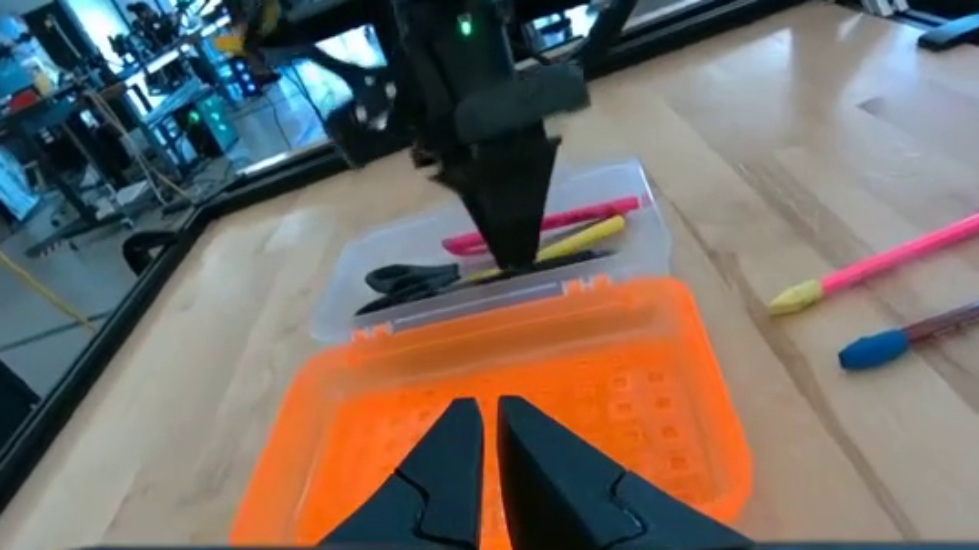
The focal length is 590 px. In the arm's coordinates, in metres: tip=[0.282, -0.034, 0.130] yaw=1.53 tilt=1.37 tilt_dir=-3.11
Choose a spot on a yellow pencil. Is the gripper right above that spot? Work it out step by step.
Yellow pencil: pixel (580, 246)
Where the gripper would land: below the picture
Offset right in the picture ≈ 0.052 m
Offset up in the picture ≈ 0.276 m
Picture right, in the arm's axes = (cos(yaw), sin(yaw)) = (cos(1.53), sin(1.53)) = (0.041, 0.999)
Picture up, in the arm's axes = (-sin(yaw), cos(yaw)) = (-0.999, 0.041)
Move = offset right * picture right + offset up * picture up = 0.052 * (0.041, 0.999) + 0.276 * (-0.999, 0.041) = (-0.274, 0.063) m
New position = tip + move = (0.282, -0.034) + (-0.274, 0.063) = (0.008, 0.029) m
Length of the move = sqrt((-0.274)^2 + 0.063^2) = 0.281 m
Lined up (within 0.02 m)? 0.281 >= 0.02, so no
